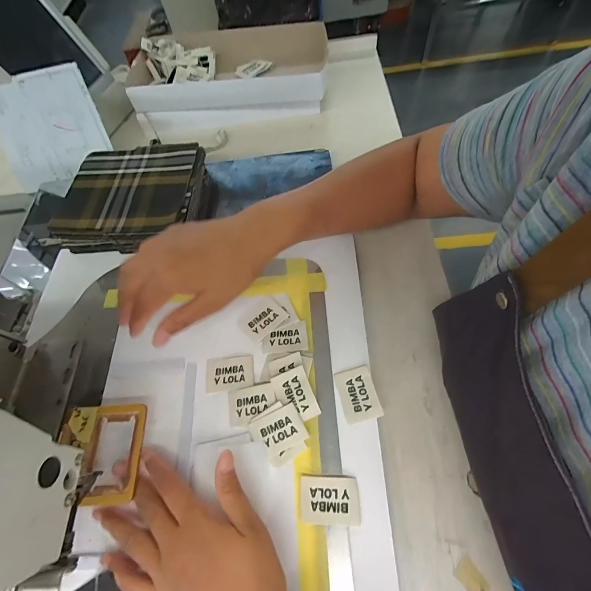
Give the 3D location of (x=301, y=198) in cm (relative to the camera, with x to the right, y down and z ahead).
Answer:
(0.6, -9.3, 30.2)

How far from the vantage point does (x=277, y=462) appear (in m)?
0.282

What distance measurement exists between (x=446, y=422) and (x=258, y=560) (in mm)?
200

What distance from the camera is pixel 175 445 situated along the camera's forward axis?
0.990ft

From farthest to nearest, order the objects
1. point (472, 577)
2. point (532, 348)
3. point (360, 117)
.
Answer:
point (360, 117) → point (472, 577) → point (532, 348)

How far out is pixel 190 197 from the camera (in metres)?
0.398

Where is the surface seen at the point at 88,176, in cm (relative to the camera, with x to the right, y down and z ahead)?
(-28.1, -16.2, 42.9)

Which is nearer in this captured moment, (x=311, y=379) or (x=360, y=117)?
(x=311, y=379)

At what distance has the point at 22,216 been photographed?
493mm

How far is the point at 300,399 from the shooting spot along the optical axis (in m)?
0.299

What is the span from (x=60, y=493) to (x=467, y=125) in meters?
0.422

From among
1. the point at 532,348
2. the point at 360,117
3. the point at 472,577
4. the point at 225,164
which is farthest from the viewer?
the point at 360,117

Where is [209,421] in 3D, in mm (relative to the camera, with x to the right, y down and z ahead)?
(-84, 123, 308)

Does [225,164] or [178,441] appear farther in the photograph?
[225,164]

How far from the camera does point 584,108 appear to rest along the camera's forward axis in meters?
0.190

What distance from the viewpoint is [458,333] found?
26.5 cm

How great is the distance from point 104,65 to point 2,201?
0.927 feet

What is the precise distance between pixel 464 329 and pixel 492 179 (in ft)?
0.408

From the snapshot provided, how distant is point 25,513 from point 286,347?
0.220 m

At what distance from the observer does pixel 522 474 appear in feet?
0.609

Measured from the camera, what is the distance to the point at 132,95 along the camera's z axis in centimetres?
49.7

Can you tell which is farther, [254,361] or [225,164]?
[225,164]

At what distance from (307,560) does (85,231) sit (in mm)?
418
